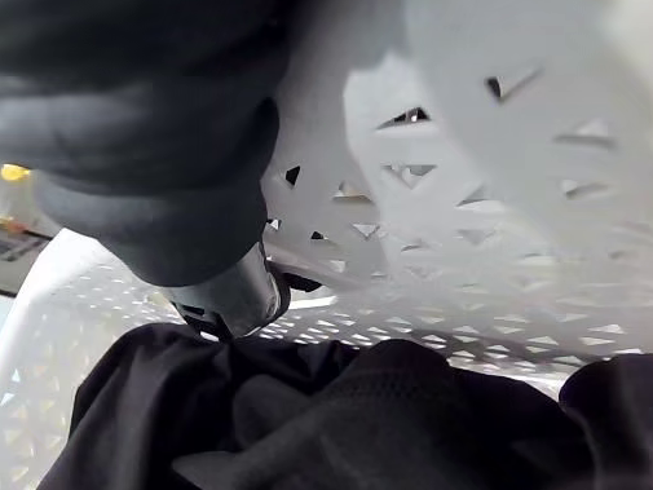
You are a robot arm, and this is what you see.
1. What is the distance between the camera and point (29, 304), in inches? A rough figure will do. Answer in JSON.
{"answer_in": 8}
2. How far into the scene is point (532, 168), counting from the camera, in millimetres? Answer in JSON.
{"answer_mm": 63}
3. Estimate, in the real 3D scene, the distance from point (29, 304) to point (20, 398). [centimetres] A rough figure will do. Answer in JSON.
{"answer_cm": 5}
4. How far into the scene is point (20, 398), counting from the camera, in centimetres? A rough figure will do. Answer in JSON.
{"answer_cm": 18}
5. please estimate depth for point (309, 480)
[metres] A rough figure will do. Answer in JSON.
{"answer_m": 0.10}
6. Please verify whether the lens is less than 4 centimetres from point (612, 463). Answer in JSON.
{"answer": false}
